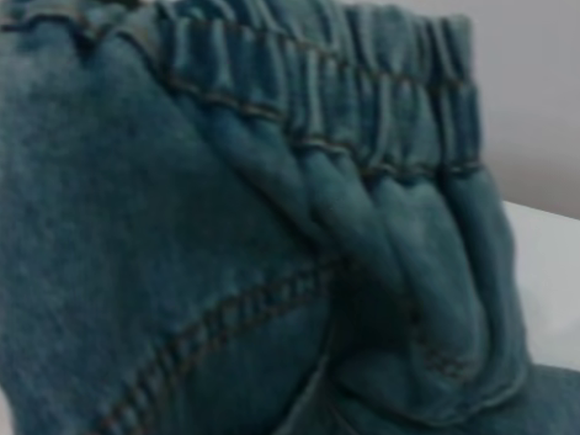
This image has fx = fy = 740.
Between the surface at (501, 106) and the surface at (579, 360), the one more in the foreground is the surface at (579, 360).
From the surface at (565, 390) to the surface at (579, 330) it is 3.9 centimetres.
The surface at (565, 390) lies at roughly 29.1 centimetres from the camera.
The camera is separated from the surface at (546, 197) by 41.5 centimetres.
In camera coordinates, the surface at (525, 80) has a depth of 37.9 centimetres.
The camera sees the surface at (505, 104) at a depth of 39.7 centimetres.
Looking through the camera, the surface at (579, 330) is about 32.1 centimetres away.
